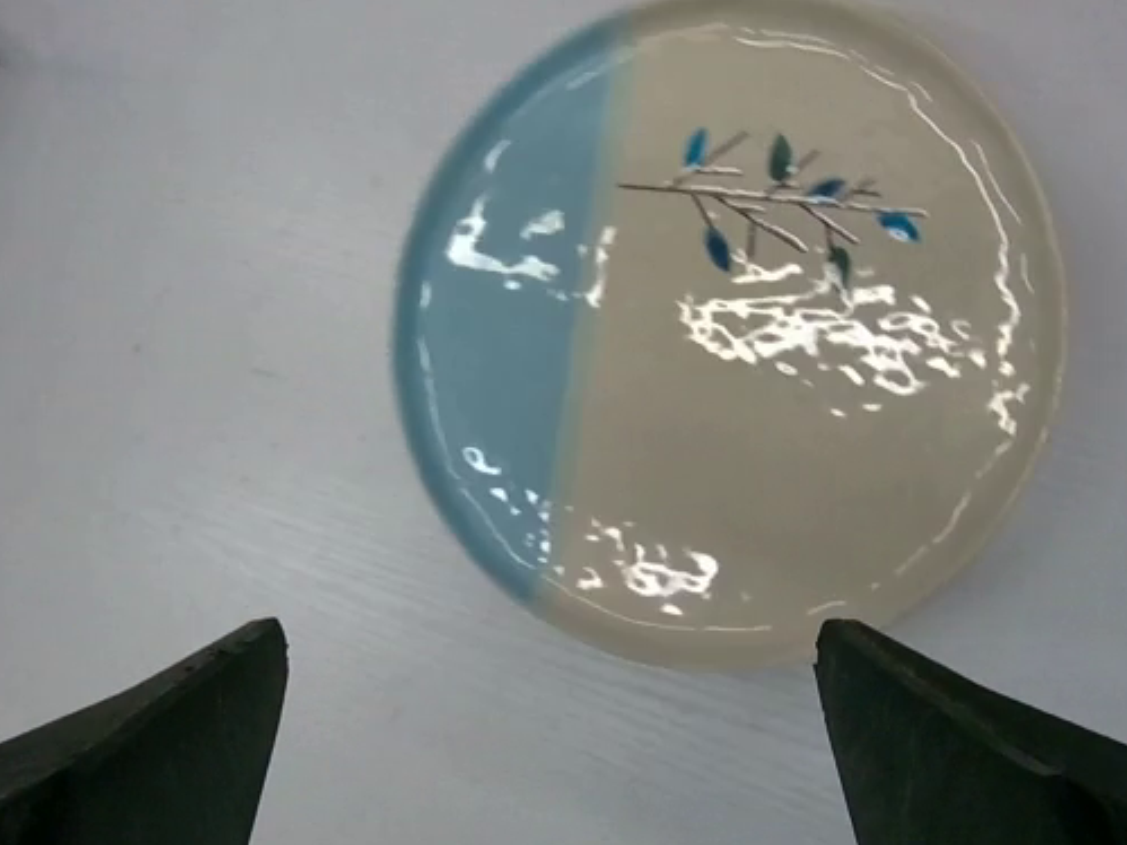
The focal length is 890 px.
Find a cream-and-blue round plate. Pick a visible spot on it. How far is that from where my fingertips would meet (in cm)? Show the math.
Where the fingertips would meet: pixel (545, 643), depth ≈ 14.9 cm
Cream-and-blue round plate: pixel (730, 303), depth ≈ 27.9 cm
Ahead = object depth - fingertip depth = 27.9 - 14.9 = 13.0 cm
Right of the fingertips ≈ 5.6 cm
Down from the fingertips ≈ -8.6 cm
Distance = √(ahead² + right² + down²) = √(13.0² + 5.6² + (-8.6)²) = 16.6 cm
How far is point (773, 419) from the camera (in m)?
0.280
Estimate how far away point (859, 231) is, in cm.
26.6
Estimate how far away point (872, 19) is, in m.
0.259
